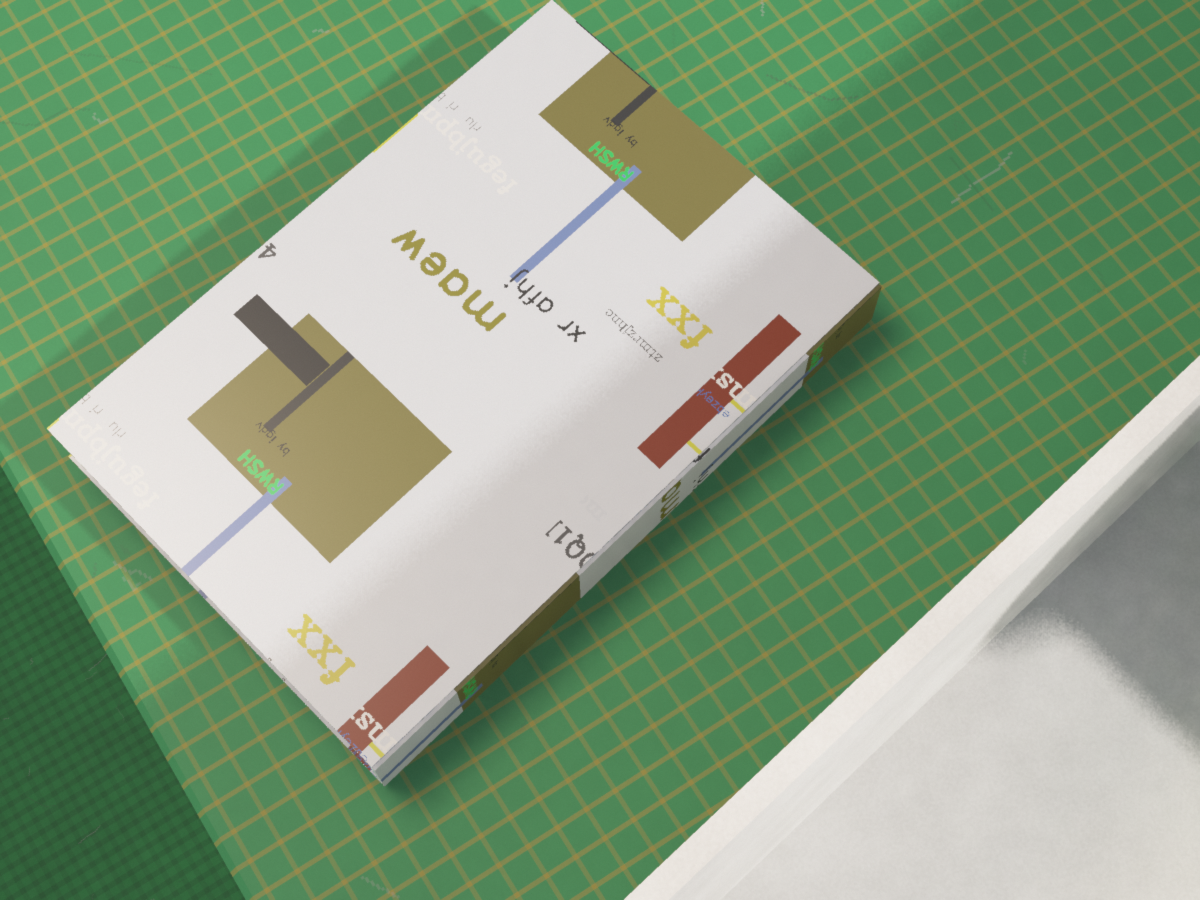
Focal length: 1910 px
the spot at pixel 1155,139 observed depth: 53.3 centimeters
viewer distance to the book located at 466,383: 48.6 centimeters
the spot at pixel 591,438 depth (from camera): 48.0 centimeters
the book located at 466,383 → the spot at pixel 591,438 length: 3.5 centimeters
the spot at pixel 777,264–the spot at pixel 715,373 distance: 3.5 centimeters
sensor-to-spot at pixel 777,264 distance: 49.7 centimeters
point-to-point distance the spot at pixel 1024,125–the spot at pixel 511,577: 19.8 centimeters
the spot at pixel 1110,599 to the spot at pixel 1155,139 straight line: 13.6 centimeters
